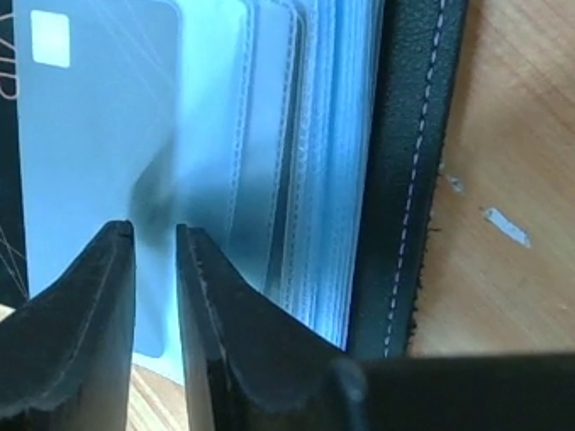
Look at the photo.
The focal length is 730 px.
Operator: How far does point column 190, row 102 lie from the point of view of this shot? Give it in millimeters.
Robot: Roughly 132 millimeters.
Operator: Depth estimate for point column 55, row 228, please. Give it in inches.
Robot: Approximately 6.2 inches.
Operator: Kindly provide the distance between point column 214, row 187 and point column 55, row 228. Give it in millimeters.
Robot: Close to 44 millimeters.
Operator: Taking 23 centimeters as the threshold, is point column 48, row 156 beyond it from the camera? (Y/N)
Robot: N.
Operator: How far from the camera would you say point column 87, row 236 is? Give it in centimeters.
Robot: Its depth is about 15.5 centimeters.
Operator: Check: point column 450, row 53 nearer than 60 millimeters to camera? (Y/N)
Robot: N.
